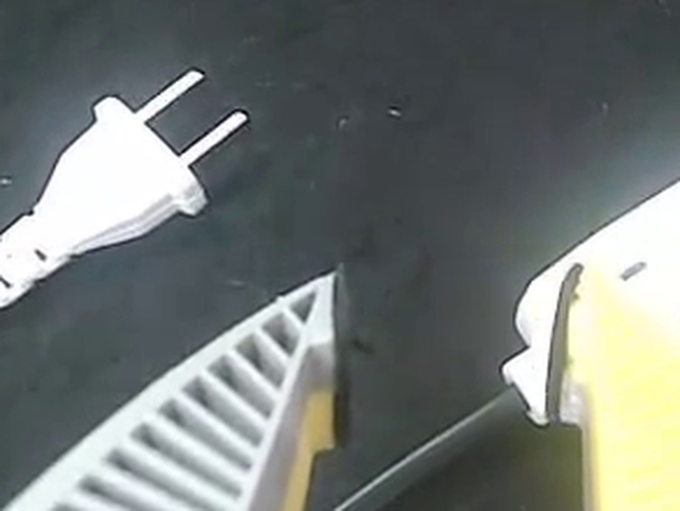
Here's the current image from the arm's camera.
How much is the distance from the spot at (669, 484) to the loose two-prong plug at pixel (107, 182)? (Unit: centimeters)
Just about 12.7 cm.

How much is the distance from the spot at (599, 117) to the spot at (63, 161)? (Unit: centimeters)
Just about 10.3 cm.

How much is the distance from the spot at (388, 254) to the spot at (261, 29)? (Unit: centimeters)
Just about 5.6 cm.

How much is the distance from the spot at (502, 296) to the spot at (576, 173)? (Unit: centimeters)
Just about 3.1 cm.

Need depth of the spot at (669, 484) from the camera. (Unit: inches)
Maybe 3.5 in.

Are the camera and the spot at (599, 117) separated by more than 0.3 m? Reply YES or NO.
NO

